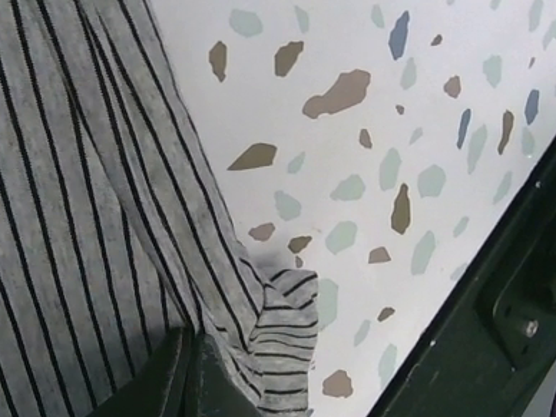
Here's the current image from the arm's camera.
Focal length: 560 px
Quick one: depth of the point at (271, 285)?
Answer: 18 cm
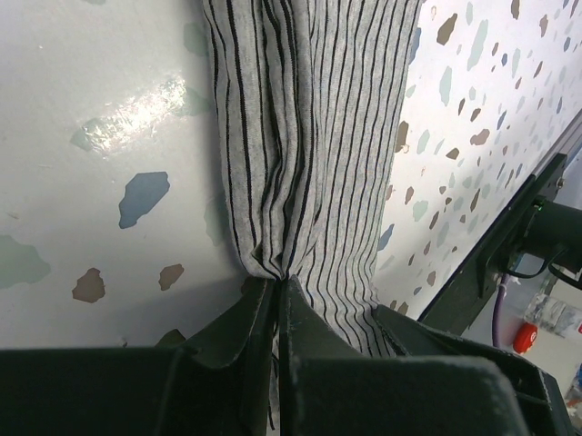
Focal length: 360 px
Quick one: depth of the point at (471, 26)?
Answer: 19 cm
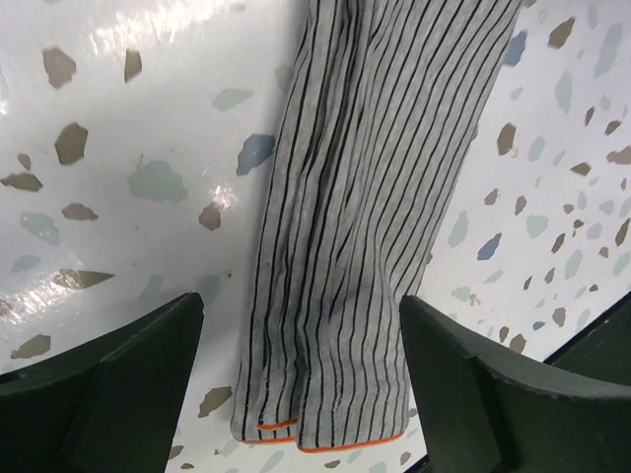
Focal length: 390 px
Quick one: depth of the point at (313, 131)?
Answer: 14 cm
